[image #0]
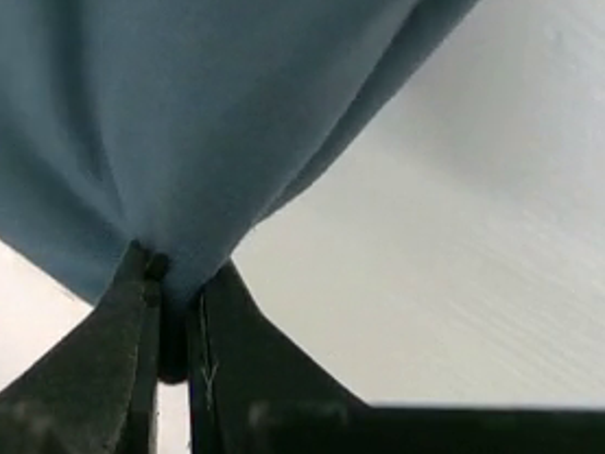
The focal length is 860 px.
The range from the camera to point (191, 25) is sixteen centimetres.
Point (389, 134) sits twenty-eight centimetres from the camera.
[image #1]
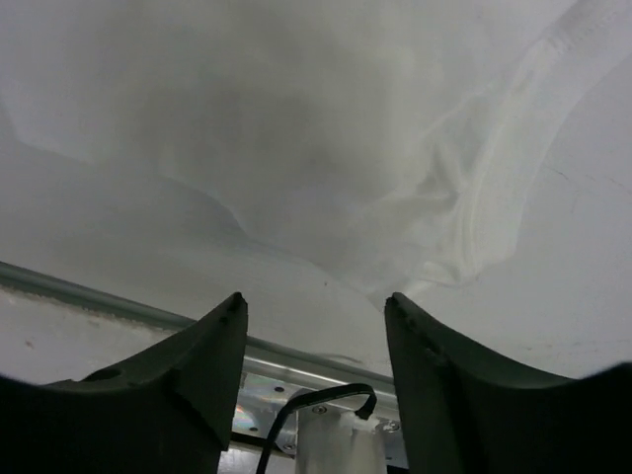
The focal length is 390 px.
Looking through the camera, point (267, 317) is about twenty-four centimetres away.
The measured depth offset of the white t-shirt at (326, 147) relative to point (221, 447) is seven centimetres.
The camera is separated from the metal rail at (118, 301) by twenty-three centimetres.
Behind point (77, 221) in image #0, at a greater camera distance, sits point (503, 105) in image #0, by ten centimetres.
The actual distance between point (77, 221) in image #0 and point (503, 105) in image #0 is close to fourteen centimetres.
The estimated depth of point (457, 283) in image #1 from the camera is twenty-two centimetres.
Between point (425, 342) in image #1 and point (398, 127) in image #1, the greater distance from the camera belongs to point (398, 127) in image #1.
